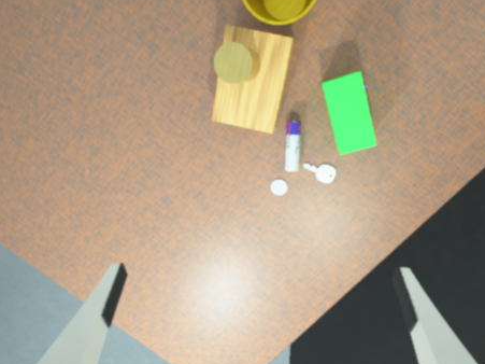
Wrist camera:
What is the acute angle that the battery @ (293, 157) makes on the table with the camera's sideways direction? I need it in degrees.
90
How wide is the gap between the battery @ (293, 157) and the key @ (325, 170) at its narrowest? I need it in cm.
0.8
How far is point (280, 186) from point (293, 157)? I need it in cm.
5.1
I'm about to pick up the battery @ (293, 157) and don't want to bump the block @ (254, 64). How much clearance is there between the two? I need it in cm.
1.2
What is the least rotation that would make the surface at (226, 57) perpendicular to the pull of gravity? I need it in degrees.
0
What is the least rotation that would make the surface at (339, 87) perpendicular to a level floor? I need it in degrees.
90
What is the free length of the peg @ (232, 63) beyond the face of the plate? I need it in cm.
6.6
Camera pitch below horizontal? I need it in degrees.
71
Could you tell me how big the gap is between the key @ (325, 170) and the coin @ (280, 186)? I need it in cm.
3.4
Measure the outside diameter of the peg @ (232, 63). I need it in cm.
3.8
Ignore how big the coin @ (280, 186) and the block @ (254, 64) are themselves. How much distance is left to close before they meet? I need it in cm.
7.2
